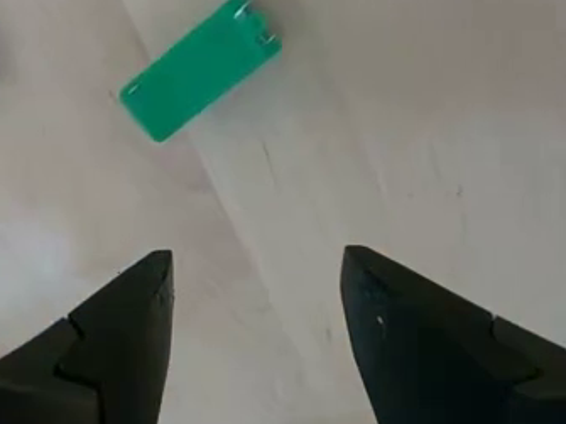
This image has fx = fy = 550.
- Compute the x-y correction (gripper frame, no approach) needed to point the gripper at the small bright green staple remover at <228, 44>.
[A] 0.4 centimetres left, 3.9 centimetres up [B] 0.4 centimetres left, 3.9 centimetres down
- A
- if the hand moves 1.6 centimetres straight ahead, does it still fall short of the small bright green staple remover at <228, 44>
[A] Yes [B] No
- A
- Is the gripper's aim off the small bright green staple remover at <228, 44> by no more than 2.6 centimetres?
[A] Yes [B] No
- B
